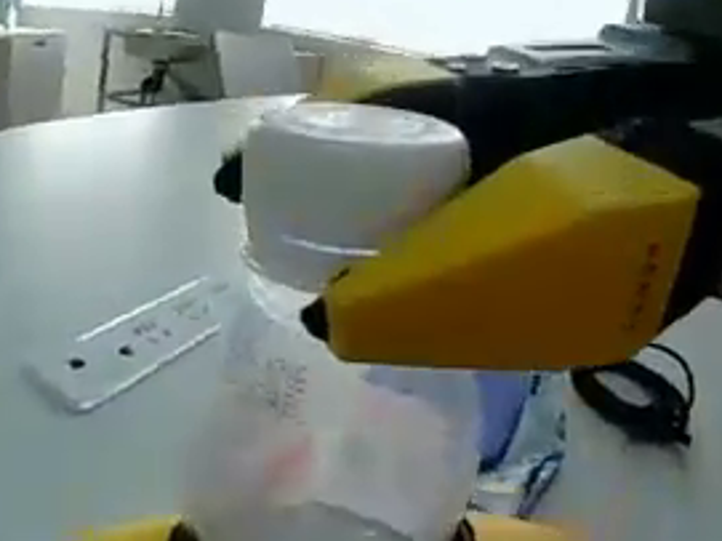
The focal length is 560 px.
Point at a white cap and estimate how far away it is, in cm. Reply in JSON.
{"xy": [339, 174], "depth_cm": 6.3}
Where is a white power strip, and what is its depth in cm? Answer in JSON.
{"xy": [89, 371], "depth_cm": 31.1}
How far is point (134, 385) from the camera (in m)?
0.311
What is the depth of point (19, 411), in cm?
26.7
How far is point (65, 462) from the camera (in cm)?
24.5
